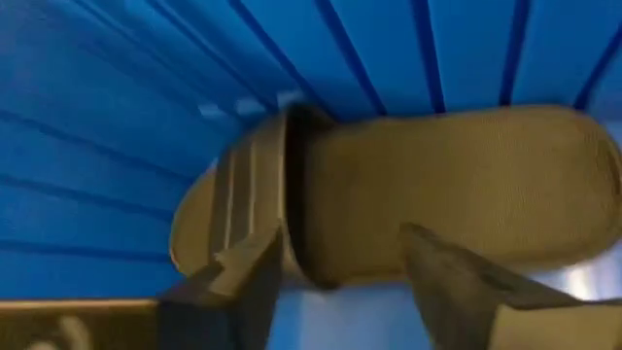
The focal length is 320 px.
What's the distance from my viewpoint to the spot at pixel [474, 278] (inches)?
Looks like 2.5 inches.
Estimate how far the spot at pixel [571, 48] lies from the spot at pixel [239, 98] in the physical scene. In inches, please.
6.0 inches
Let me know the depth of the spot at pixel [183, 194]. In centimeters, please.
Maybe 23.8 centimeters.
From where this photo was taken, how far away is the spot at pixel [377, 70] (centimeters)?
It's roughly 14.4 centimeters from the lens.
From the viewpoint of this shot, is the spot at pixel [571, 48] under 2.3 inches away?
nope
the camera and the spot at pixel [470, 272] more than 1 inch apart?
yep
